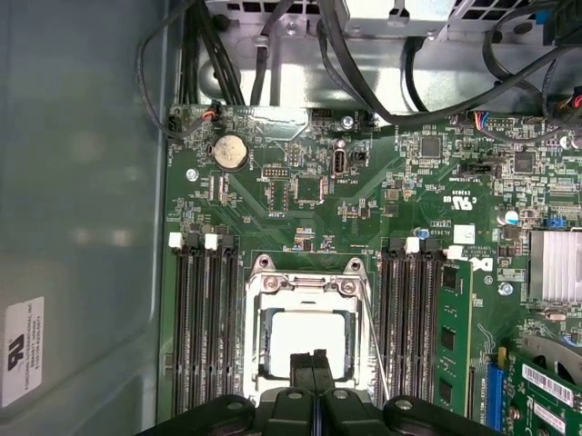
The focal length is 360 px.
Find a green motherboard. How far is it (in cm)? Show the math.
Position in the image: (437, 204)
Edges: (164, 262), (529, 273)
Apparent span = sqrt((529 - 164)^2 + (273 - 262)^2) = 365 px
Actual span: about 22.4 cm
Distance from the camera = focal length * actual span / apparent span = 360 * 22.4 / 365 = 22.1 cm
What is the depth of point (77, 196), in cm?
13.7
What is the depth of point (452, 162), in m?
0.221
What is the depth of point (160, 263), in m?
0.220
